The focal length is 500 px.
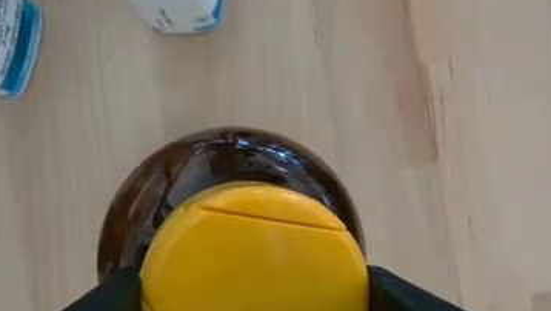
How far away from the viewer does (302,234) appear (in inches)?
3.79

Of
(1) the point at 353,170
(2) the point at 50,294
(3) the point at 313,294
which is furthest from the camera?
(1) the point at 353,170

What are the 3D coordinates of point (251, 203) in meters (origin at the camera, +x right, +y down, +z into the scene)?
(-0.005, 0.009, 0.096)

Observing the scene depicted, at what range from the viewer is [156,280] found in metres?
0.09

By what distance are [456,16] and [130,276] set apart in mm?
358

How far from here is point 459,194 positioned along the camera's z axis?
0.38 metres

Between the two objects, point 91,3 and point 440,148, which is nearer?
point 91,3

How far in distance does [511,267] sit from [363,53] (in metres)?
0.19

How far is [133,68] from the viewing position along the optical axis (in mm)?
242

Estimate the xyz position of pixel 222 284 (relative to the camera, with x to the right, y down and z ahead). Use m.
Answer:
(-0.010, 0.025, 0.094)

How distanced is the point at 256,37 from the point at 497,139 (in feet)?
0.73

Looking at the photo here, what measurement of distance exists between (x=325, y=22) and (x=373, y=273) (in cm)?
31.4

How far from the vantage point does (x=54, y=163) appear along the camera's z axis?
0.786 feet

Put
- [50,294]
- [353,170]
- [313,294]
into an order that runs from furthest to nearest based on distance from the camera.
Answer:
[353,170]
[50,294]
[313,294]

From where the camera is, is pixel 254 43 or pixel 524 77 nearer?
pixel 254 43

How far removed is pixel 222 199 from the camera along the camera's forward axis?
96mm

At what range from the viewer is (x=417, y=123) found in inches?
15.15

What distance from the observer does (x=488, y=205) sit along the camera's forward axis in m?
0.38

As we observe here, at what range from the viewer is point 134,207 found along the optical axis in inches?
4.78

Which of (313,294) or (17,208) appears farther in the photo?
(17,208)

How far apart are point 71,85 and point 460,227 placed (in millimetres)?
286

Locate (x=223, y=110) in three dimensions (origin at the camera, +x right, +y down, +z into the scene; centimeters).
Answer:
(-2.5, -2.1, 23.9)

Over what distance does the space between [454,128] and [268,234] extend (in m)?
0.32
